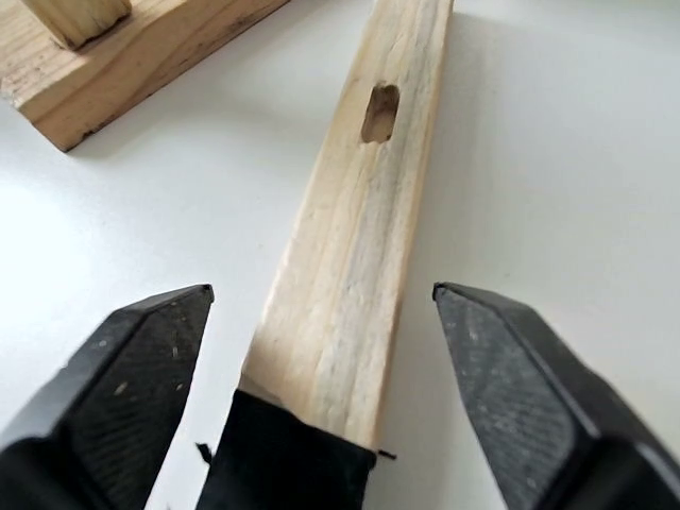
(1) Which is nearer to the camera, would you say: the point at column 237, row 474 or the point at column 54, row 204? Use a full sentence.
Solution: In the comparison between the point at column 237, row 474 and the point at column 54, row 204, the closer to the camera is the point at column 237, row 474.
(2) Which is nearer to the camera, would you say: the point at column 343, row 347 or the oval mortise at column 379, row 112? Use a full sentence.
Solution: In the comparison between the point at column 343, row 347 and the oval mortise at column 379, row 112, the closer to the camera is the point at column 343, row 347.
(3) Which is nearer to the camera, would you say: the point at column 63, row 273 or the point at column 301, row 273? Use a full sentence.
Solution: In the comparison between the point at column 63, row 273 and the point at column 301, row 273, the closer to the camera is the point at column 301, row 273.
